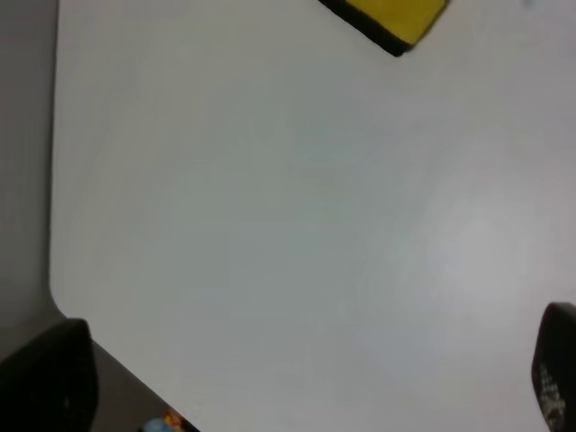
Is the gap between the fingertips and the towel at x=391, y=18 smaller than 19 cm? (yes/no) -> no
